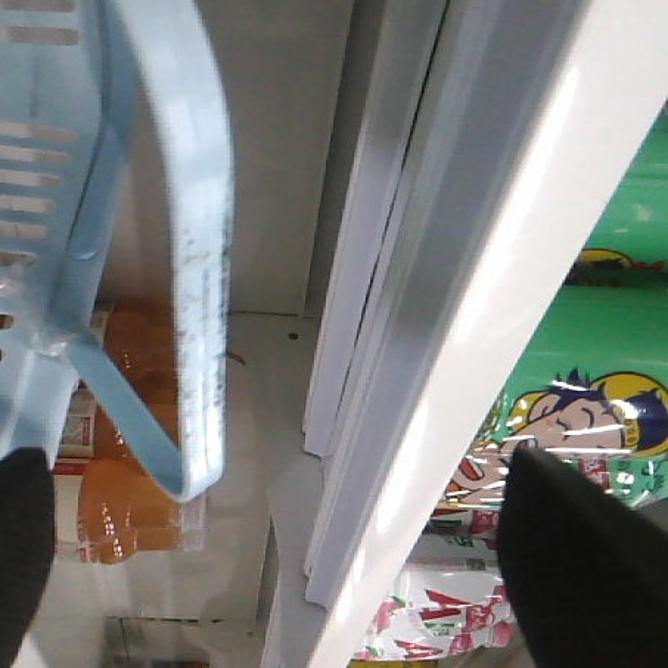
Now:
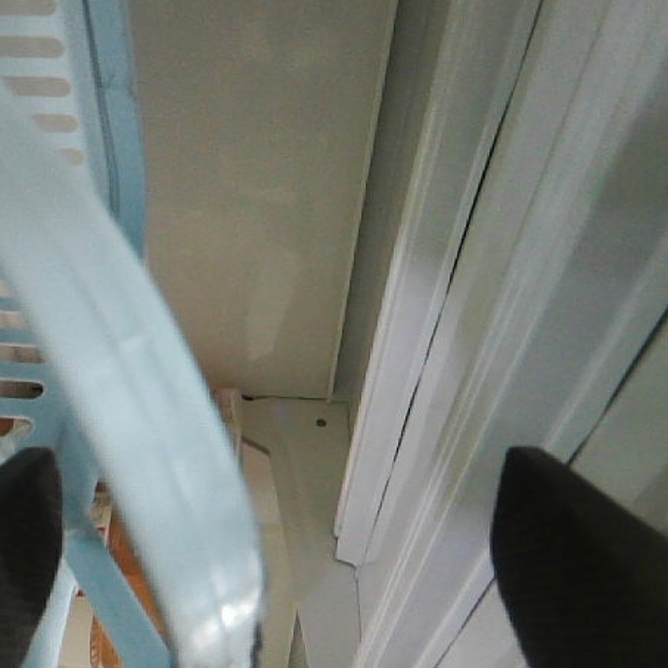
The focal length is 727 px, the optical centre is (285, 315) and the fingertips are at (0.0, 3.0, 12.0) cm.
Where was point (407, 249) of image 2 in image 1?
[369, 131]
